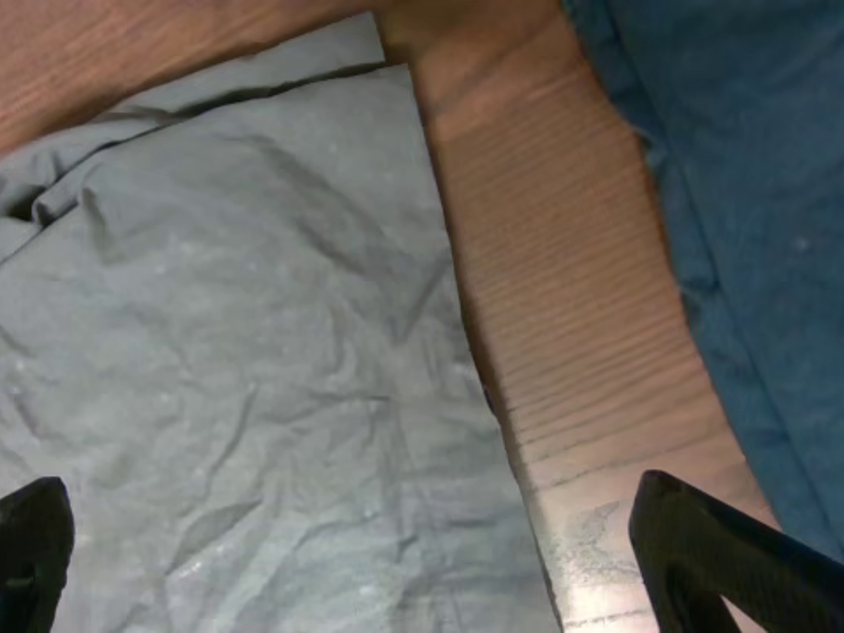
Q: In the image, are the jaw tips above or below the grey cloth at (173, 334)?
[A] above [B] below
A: [B] below
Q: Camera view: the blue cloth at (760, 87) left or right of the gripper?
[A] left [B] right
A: [B] right
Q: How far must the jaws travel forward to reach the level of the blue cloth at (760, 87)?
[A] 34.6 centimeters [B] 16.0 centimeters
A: [B] 16.0 centimeters
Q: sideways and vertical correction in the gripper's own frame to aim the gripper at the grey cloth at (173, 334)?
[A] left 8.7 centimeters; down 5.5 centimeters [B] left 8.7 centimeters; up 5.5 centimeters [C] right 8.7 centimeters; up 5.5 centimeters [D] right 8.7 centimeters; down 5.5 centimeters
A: [A] left 8.7 centimeters; down 5.5 centimeters
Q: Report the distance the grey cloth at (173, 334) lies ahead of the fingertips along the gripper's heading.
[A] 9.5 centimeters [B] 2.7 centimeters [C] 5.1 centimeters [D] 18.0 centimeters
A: [D] 18.0 centimeters
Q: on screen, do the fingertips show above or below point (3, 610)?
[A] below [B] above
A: [B] above
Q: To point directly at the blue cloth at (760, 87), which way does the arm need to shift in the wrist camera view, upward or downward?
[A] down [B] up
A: [B] up
